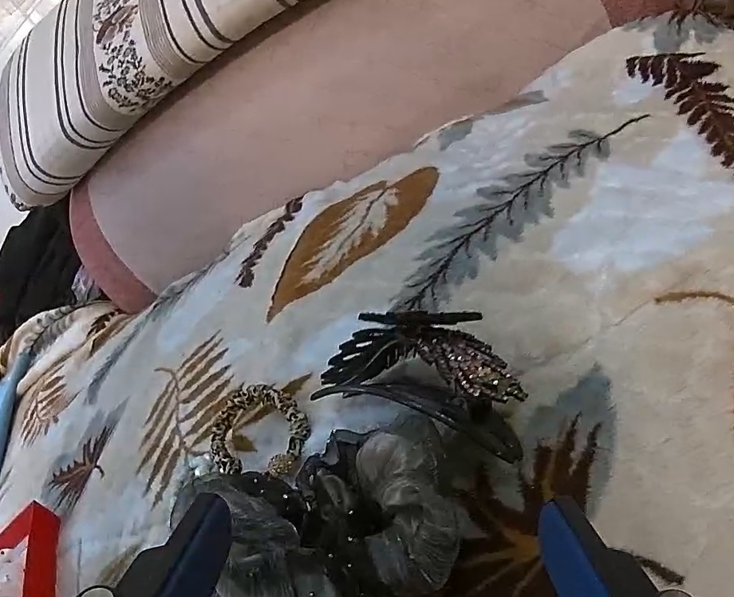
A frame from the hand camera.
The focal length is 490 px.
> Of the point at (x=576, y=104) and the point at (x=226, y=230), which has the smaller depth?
the point at (x=576, y=104)
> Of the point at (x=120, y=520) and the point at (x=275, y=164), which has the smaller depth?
the point at (x=120, y=520)
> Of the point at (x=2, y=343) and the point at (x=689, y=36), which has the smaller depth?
the point at (x=689, y=36)
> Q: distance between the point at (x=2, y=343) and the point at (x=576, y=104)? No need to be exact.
966 millimetres
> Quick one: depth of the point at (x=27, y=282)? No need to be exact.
711 millimetres
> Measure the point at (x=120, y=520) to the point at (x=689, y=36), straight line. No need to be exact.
591 millimetres
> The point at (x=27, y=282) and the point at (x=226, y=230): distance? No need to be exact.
466 millimetres
